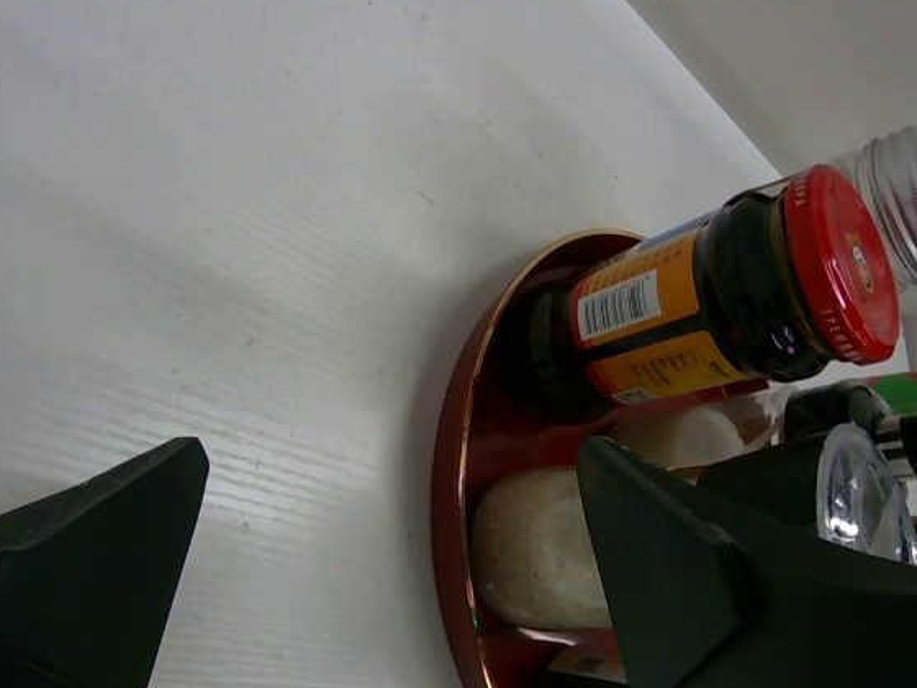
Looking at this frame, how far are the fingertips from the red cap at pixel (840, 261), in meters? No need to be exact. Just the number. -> 0.15
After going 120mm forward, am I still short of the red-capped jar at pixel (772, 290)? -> No
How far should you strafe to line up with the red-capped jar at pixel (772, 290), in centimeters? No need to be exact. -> 12 to the right
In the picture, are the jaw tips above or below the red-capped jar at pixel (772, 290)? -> Below
